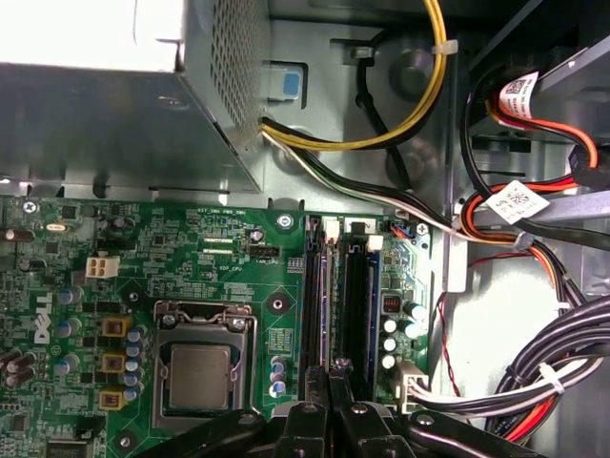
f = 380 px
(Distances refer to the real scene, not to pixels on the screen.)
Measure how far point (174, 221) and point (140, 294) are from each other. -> About 0.042 metres
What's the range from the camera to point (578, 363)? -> About 0.148 metres
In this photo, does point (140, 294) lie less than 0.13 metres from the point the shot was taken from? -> No
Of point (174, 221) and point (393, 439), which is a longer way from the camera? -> Point (174, 221)
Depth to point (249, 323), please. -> About 0.196 metres
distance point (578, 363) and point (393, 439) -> About 0.104 metres
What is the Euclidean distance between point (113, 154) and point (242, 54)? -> About 0.053 metres
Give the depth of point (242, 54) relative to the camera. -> About 0.118 metres
